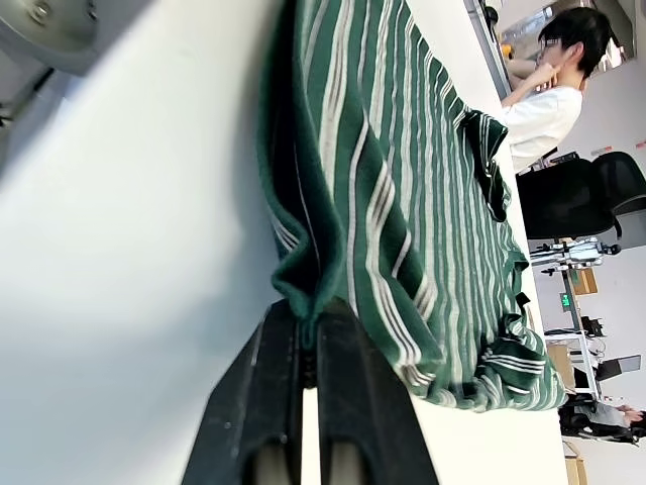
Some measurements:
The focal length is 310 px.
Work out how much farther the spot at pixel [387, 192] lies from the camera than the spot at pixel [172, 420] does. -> 6.6cm
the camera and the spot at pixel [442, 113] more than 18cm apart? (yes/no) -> yes
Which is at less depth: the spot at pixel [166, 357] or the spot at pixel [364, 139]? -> the spot at pixel [166, 357]
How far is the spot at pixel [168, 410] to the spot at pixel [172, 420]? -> 0.3cm
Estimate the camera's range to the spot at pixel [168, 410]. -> 8.8cm
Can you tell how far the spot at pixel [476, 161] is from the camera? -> 38.8cm
